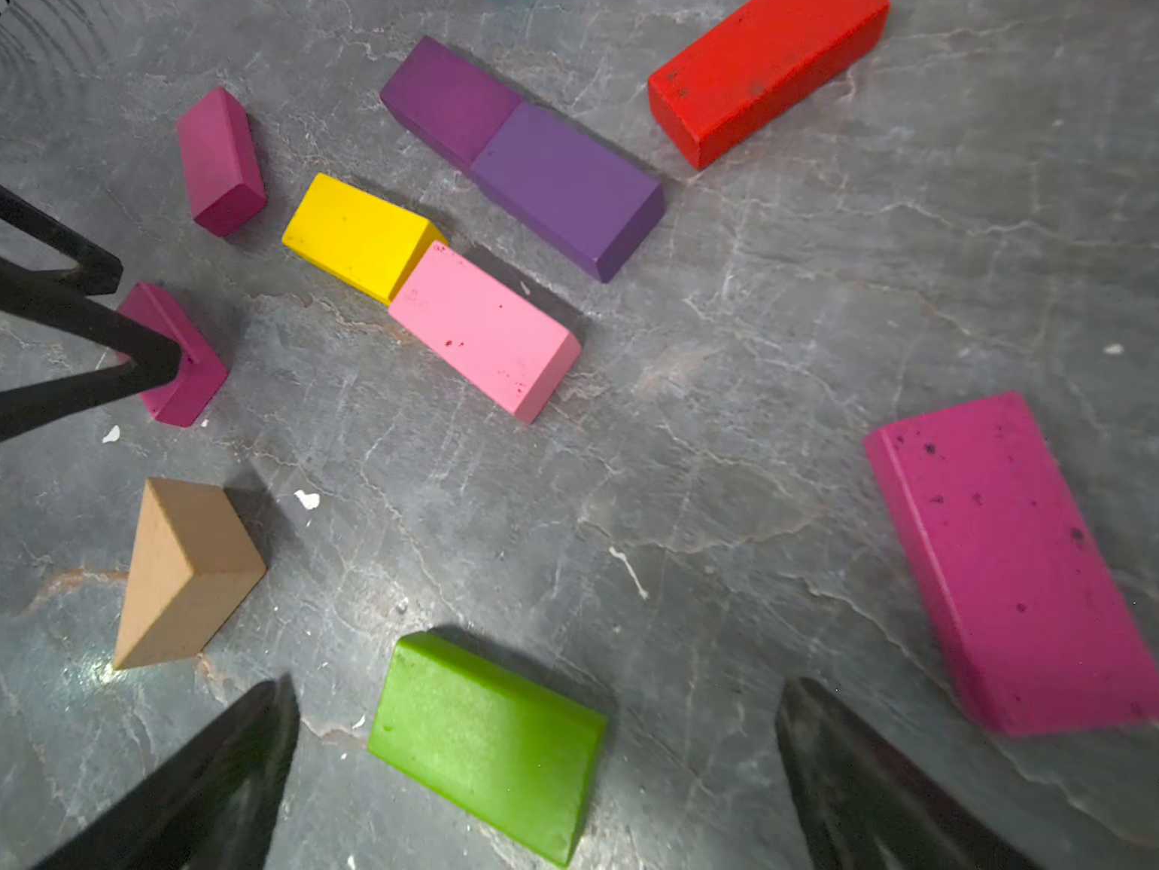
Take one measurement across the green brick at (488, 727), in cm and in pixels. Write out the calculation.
Real size ~ 6.1 cm
Edges: (389, 667), (592, 791)
Apparent size = sqrt((592 - 389)**2 + (791 - 667)**2) = 238 px
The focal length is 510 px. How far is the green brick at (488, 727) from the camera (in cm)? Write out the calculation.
Distance = focal length * real size / apparent size = 510 * 6.1 / 238 = 13.1 cm
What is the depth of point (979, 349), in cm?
12.6
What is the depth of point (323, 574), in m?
0.174
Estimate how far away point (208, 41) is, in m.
0.272
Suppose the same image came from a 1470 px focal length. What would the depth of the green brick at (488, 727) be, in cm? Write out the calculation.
Distance = focal length * real size / apparent size = 1470 * 6.1 / 238 = 37.7 cm
